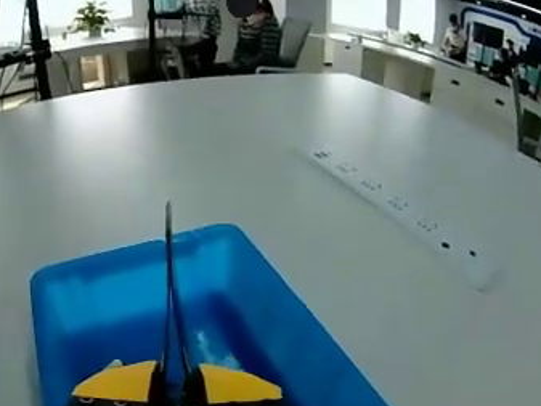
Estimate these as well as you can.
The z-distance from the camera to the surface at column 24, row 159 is 350 millimeters.
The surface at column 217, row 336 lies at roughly 188 millimeters from the camera.
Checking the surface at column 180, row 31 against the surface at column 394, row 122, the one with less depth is the surface at column 394, row 122.
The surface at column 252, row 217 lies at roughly 301 millimeters from the camera.
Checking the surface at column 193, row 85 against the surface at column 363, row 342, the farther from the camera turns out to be the surface at column 193, row 85.
